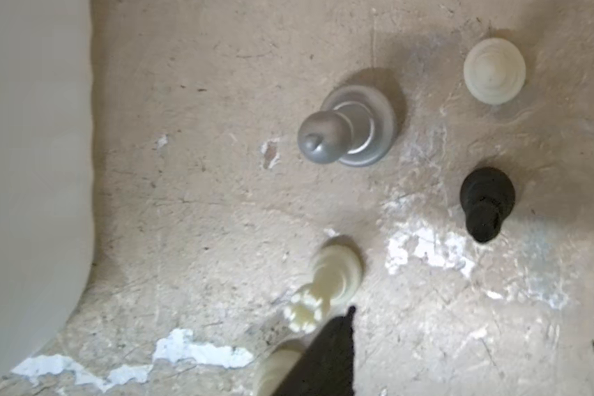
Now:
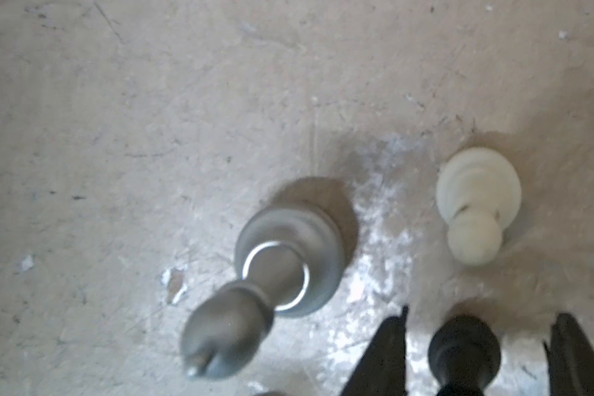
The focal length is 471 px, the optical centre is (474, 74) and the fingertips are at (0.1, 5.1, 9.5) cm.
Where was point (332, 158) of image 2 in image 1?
[386, 53]
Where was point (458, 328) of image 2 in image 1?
[483, 171]
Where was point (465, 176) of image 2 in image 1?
[485, 55]
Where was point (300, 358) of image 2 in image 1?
[363, 208]
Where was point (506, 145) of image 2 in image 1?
[514, 38]
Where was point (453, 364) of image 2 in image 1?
[481, 189]
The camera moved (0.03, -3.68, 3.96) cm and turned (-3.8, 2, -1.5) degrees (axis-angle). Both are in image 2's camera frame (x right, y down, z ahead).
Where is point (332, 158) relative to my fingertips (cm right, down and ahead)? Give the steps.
In image 1: (386, 53)
Lens distortion: small
With the camera's turn undone = (386, 53) rotated by (3.8, -2, 1.5) degrees = (369, 19)
Parallax in y = 19 - 158 = -139 px
Pixels from centre = 19 - 74 = -55 px
Depth = (focal length * move down - pixels from centre * move ahead) / parallax = (471 * (-3.68) - (-55) * 3.96) / (-139) = (-1733.28 - (-217.8)) / (-139) = -1515.48 / (-139) = 10.9 cm
Right of the camera = (x - centre x) * depth / focal length = (332 - 474) * 10.9 / 471 = -3.3 cm
Down from the camera = (y - centre y) * depth / focal length = (158 - 74) * 10.9 / 471 = 1.9 cm
From the fingertips = (right, down, depth) - fingertips = (-3.3, 1.9, 10.9) - (0.1, 5.1, 9.5) = (-3.4, -3.2, 1.4) cm
Would closing now pinch that exact spot? no
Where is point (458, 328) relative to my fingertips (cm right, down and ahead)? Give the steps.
In image 1: (483, 171)
Lens distortion: small
With the camera's turn undone = (483, 171) rotated by (3.8, -2, 1.5) degrees = (464, 139)
Parallax in y = 139 - 328 = -189 px
Pixels from centre = 139 - 74 = 65 px
Depth = (focal length * move down - pixels from centre * move ahead) / parallax = (471 * (-3.68) - 65 * 3.96) / (-189) = (-1733.28 - 257.4) / (-189) = -1990.68 / (-189) = 10.5 cm
Right of the camera ~ -0.4 cm
Down from the camera ~ 5.3 cm
From the fingertips = (right, down, depth) - fingertips = (-0.4, 5.3, 10.5) - (0.1, 5.1, 9.5) = (-0.5, 0.2, 1.0) cm
Would closing now pinch that exact spot? maybe
